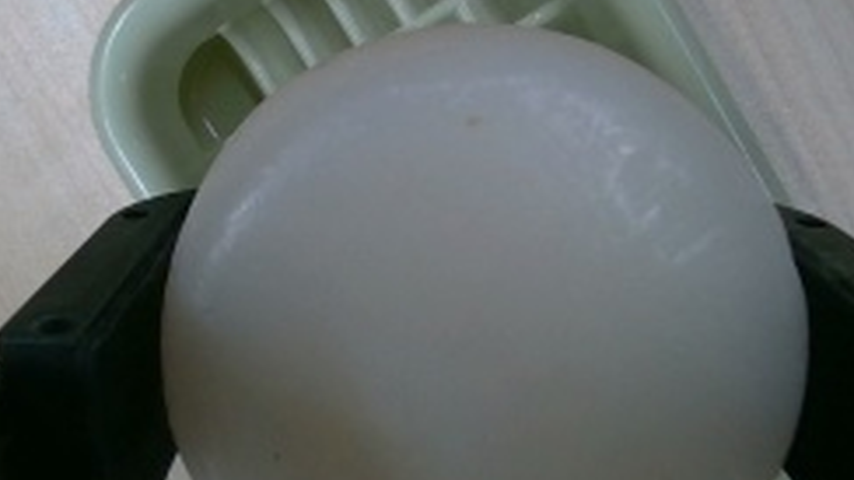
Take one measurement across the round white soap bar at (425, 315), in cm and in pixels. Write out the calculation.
True span ≈ 6.5 cm
Edge pixels: (166, 315), (803, 315)
Span in the image = 803 - 166 = 637 px
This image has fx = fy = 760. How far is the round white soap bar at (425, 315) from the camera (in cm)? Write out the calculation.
Distance from the camera = focal length × true span / span in the image = 760 × 6.5 / 637 = 7.8 cm
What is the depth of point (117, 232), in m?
0.086
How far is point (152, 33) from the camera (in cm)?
11.6
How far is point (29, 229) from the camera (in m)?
0.155
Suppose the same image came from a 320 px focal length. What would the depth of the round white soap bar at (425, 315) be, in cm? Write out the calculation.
Distance from the camera = focal length × true span / span in the image = 320 × 6.5 / 637 = 3.3 cm
